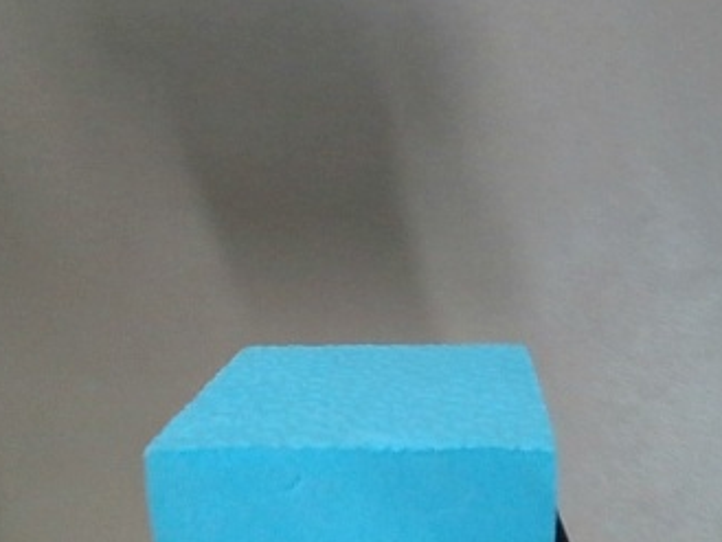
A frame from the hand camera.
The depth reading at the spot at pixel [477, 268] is 304 mm.
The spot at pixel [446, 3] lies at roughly 295 mm from the camera.
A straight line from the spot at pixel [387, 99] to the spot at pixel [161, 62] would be 84 mm long.
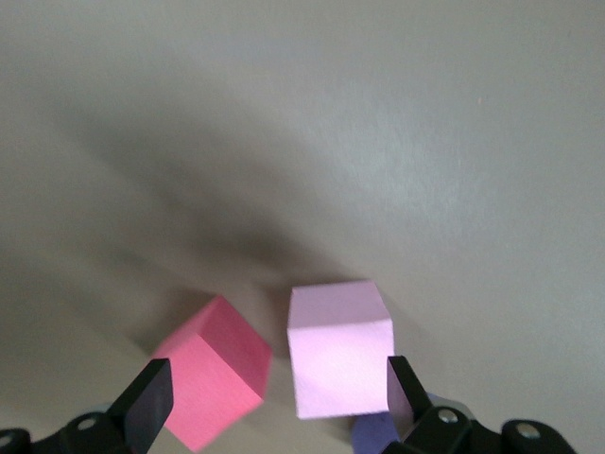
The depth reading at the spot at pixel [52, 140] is 244 mm.
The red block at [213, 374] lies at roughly 220 mm from the camera.
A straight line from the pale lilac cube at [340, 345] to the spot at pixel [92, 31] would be 249 mm long.
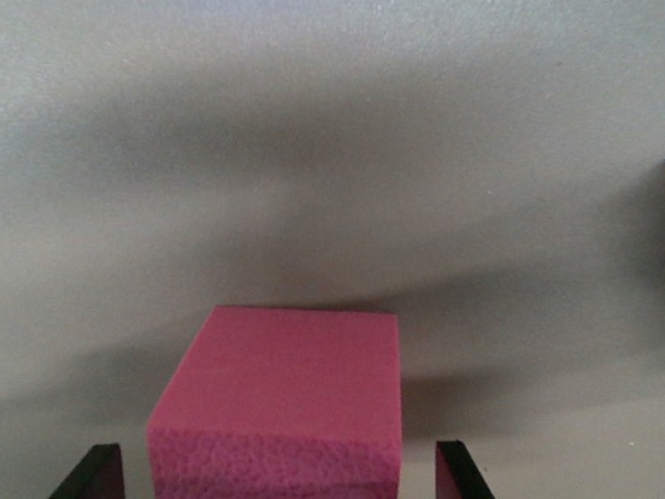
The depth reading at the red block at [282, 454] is 119 mm.
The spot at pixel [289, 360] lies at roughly 143 mm from the camera.
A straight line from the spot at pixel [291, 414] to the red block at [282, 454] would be 9 mm long.
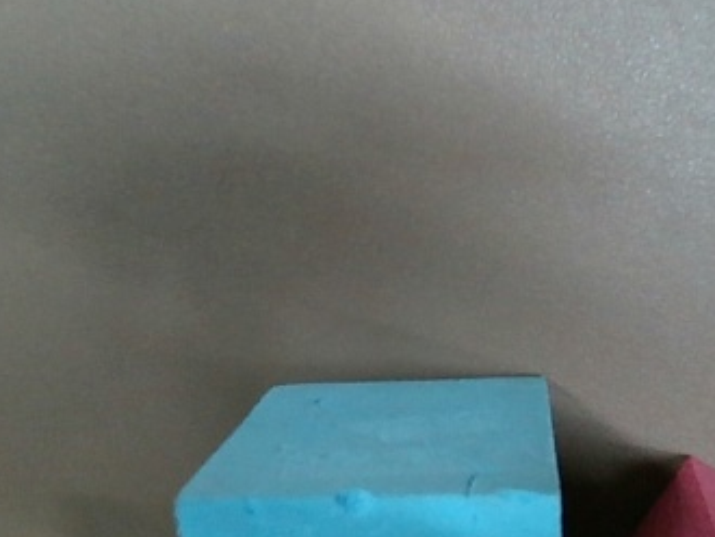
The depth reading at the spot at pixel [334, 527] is 126 mm.
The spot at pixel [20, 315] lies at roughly 197 mm from the camera.
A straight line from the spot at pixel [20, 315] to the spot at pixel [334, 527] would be 105 mm long.
